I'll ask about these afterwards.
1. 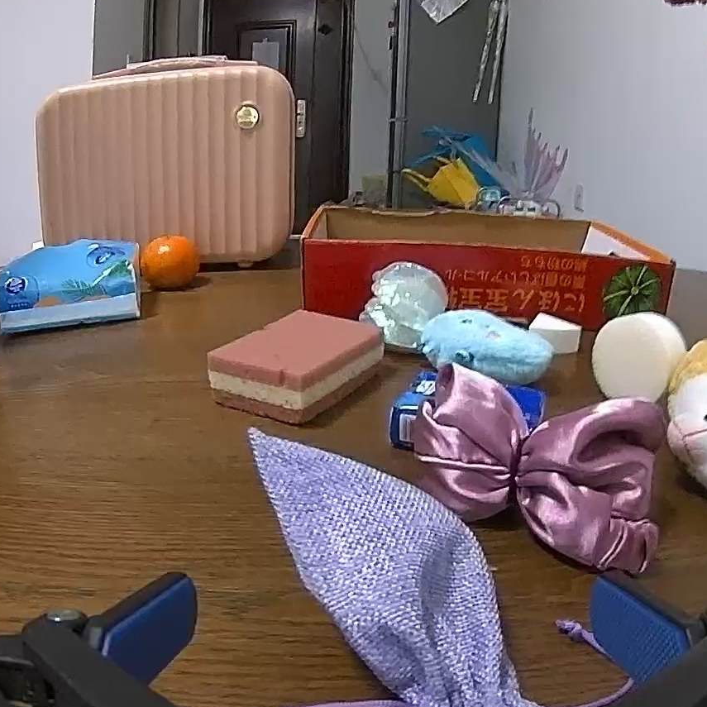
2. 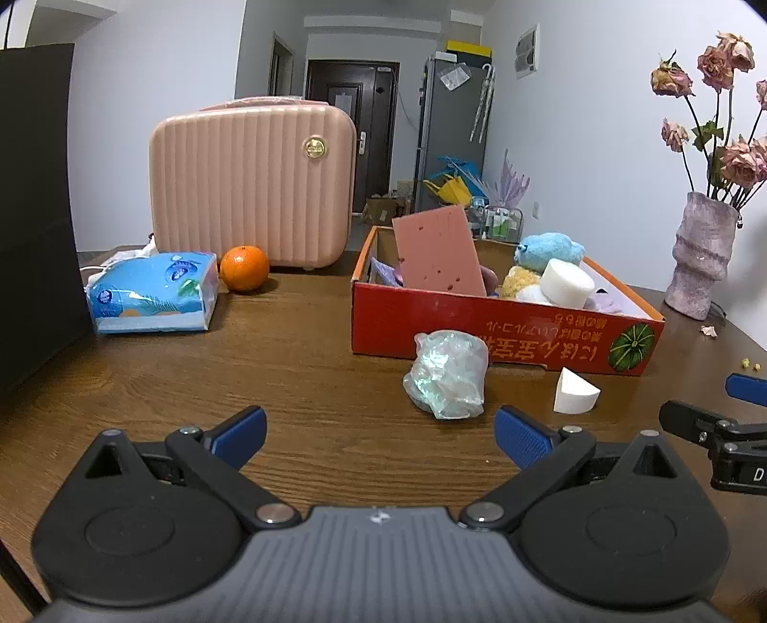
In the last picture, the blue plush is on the right.
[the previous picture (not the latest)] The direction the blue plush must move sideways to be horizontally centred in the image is left.
